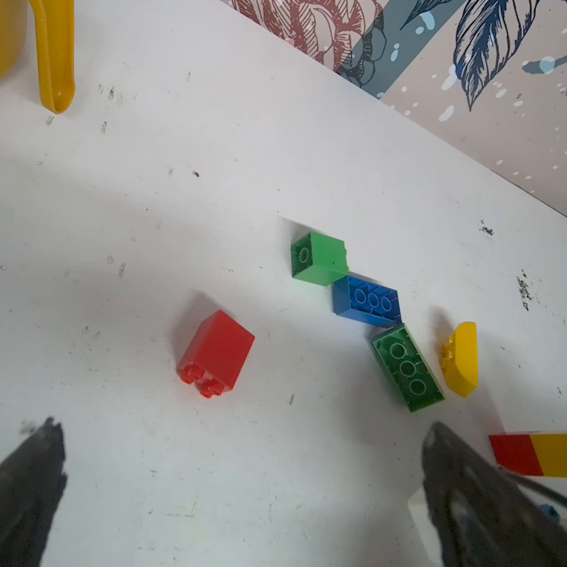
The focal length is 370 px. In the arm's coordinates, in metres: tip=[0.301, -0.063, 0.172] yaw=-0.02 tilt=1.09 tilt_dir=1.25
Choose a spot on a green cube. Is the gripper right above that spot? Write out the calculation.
Green cube: at (317, 253)
Where the gripper would land: (108, 456)
Gap right in the picture ≈ 0.142 m
Gap up in the picture ≈ 0.141 m
Picture right, in the arm's axes = (cos(yaw), sin(yaw)) = (cos(-0.02), sin(-0.02)) = (1.000, -0.020)
Picture up, in the arm's axes = (-sin(yaw), cos(yaw)) = (0.020, 1.000)
Move = gap right × picture right + gap up × picture up = 0.142 × (1.000, -0.020) + 0.141 × (0.020, 1.000) = (0.145, 0.138) m
New position = tip + move = (0.301, -0.063) + (0.145, 0.138) = (0.446, 0.075) m
Distance to move = √(0.145² + 0.138²) = 0.200 m
Lined up (within 0.02 m)? 0.200 ≥ 0.02, so no
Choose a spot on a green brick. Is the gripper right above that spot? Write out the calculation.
Green brick: at (394, 347)
Where the gripper would land: (108, 456)
Gap right in the picture ≈ 0.231 m
Gap up in the picture ≈ 0.081 m
Picture right, in the arm's axes = (cos(yaw), sin(yaw)) = (cos(-0.02), sin(-0.02)) = (1.000, -0.020)
Picture up, in the arm's axes = (-sin(yaw), cos(yaw)) = (0.020, 1.000)
Move = gap right × picture right + gap up × picture up = 0.231 × (1.000, -0.020) + 0.081 × (0.020, 1.000) = (0.233, 0.076) m
New position = tip + move = (0.301, -0.063) + (0.233, 0.076) = (0.534, 0.013) m
Distance to move = √(0.233² + 0.076²) = 0.245 m
Lined up (within 0.02 m)? 0.245 ≥ 0.02, so no
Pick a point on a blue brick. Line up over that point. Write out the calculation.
Blue brick: at (365, 301)
Where the gripper would land: (108, 456)
Gap right in the picture ≈ 0.202 m
Gap up in the picture ≈ 0.115 m
Picture right, in the arm's axes = (cos(yaw), sin(yaw)) = (cos(-0.02), sin(-0.02)) = (1.000, -0.020)
Picture up, in the arm's axes = (-sin(yaw), cos(yaw)) = (0.020, 1.000)
Move = gap right × picture right + gap up × picture up = 0.202 × (1.000, -0.020) + 0.115 × (0.020, 1.000) = (0.204, 0.111) m
New position = tip + move = (0.301, -0.063) + (0.204, 0.111) = (0.505, 0.048) m
Distance to move = √(0.204² + 0.111²) = 0.232 m
Lined up to begin with (within 0.02 m)? 0.232 ≥ 0.02, so no
